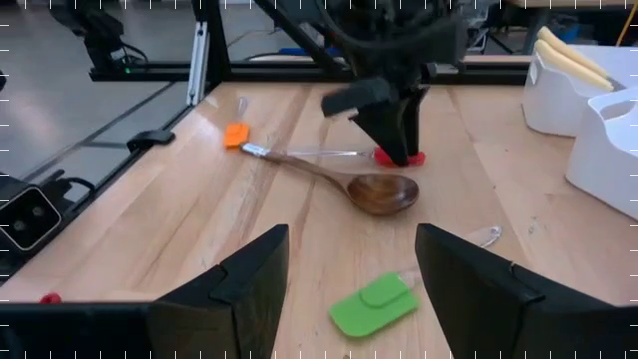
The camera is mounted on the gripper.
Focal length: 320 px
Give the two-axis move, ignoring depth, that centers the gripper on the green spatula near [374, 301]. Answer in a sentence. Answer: Depth aside, aligning with the green spatula near [374, 301] needs a move of 27 millimetres to the right and 101 millimetres down.
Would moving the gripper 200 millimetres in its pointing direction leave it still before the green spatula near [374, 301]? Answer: No.
